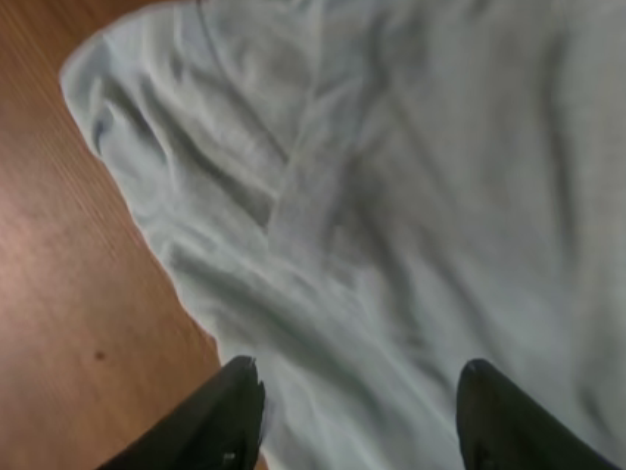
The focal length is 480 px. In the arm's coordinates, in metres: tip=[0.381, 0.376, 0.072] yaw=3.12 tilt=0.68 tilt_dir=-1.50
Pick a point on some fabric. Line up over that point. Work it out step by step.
Fabric: at (466, 151)
Spot straight below the gripper: (373, 358)
Error right in the image ≈ 0.035 m
Error up in the image ≈ 0.076 m
Image right, in the arm's axes = (cos(yaw), sin(yaw)) = (cos(3.12), sin(3.12)) = (-1.000, 0.022)
Image up, in the arm's axes = (-sin(yaw), cos(yaw)) = (-0.022, -1.000)
Move = error right × image right + error up × image up = 0.035 × (-1.000, 0.022) + 0.076 × (-0.022, -1.000) = (-0.037, -0.075) m
Goal = tip + move = (0.381, 0.376) + (-0.037, -0.075) = (0.344, 0.301) m
Distance to move = √((-0.037)² + (-0.075)²) = 0.084 m
Already lined up (within 0.02 m)? 0.084 ≥ 0.02, so no
